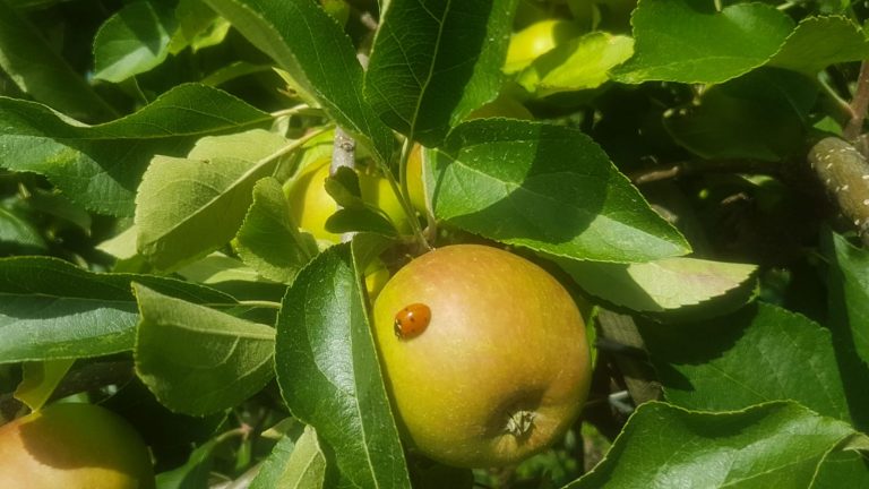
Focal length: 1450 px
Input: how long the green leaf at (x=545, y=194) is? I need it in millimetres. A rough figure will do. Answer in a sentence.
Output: I make the green leaf at (x=545, y=194) about 71 mm.
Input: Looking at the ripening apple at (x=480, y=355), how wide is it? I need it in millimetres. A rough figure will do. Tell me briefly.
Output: 57 mm or so.
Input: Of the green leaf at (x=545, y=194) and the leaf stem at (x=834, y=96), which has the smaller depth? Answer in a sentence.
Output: The green leaf is closer to the camera.
